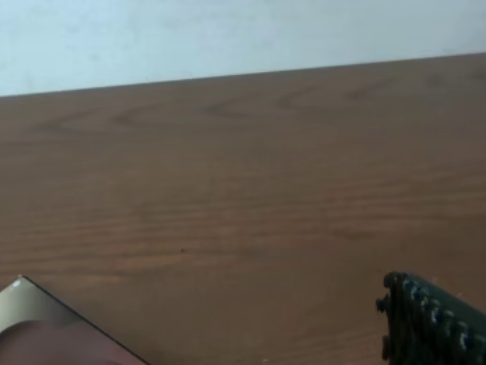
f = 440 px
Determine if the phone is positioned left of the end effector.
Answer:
Yes.
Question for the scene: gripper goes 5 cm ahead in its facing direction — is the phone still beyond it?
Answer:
Yes.
